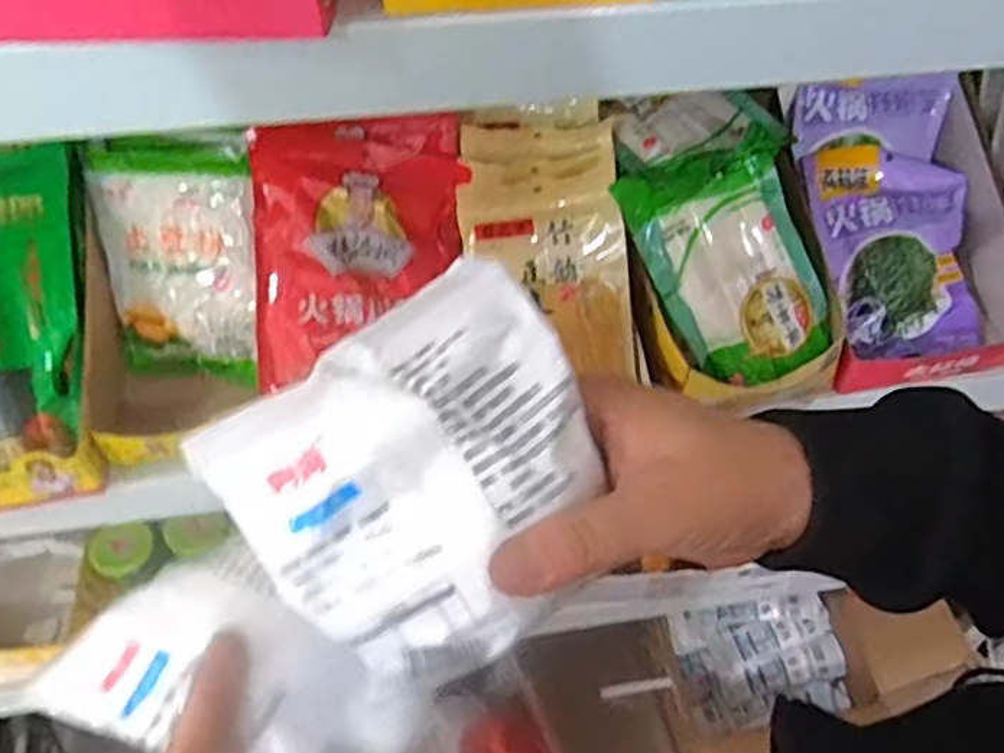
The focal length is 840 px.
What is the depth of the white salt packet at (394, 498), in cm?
27.8
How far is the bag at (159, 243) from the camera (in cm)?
70.9
